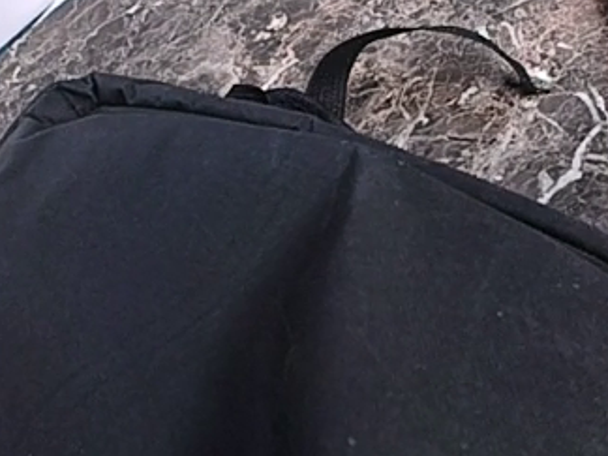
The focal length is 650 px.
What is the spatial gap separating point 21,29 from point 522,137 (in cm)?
38.6

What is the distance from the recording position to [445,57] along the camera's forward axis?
36.4 centimetres

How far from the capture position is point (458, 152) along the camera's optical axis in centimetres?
33.0

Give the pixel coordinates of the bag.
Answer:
(228,426)

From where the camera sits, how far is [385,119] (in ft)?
1.14

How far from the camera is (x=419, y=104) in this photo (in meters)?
0.35

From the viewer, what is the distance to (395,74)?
0.36m

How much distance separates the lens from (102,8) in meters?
0.44

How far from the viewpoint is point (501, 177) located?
32.0cm

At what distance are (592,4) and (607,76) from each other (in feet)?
0.21

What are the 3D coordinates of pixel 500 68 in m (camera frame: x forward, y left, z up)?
(0.355, -0.112, 0.094)

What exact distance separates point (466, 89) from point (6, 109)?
0.976ft

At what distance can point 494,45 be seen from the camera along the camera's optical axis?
36.2cm

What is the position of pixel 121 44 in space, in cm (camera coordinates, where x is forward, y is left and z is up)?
(41.5, 12.3, 12.7)

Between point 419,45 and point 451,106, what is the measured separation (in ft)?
0.17
